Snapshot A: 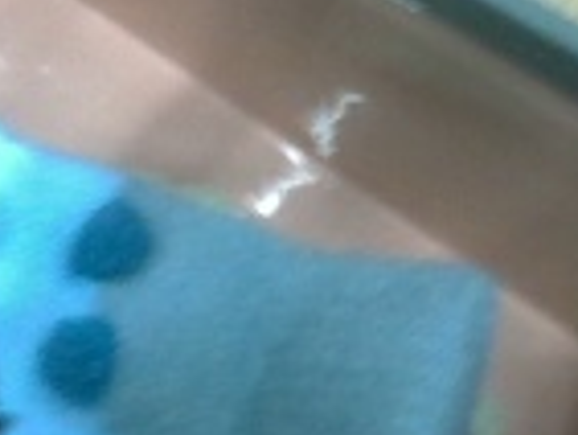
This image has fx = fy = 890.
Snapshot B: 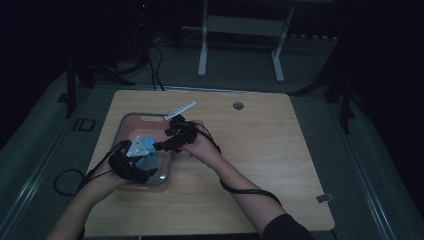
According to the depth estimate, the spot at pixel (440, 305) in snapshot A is 128 millimetres from the camera.
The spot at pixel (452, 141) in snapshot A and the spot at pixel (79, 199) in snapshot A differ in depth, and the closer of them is the spot at pixel (79, 199) in snapshot A.
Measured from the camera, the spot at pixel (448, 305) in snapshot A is 128 millimetres away.
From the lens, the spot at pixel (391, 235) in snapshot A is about 211 millimetres away.
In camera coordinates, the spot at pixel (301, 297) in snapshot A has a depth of 136 millimetres.
